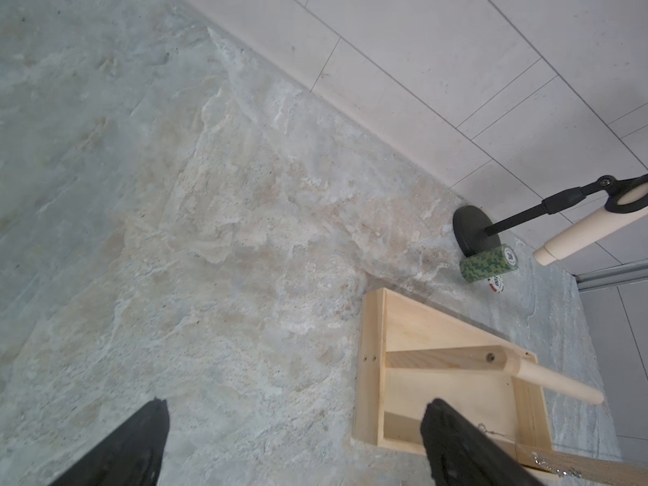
> What distance separates pixel (x=267, y=186) from the camera?
32.4 cm
> What distance separates pixel (x=24, y=98) from the camera?
21.9 cm
> What distance separates pixel (x=533, y=434) from the camera?
41.3 cm
> What distance separates pixel (x=365, y=119) from the camera?
48.0 cm
> What distance separates pixel (x=4, y=143) from the camera?
20.0 cm
> What distance separates pixel (x=479, y=42) from the camera?
40.4 cm
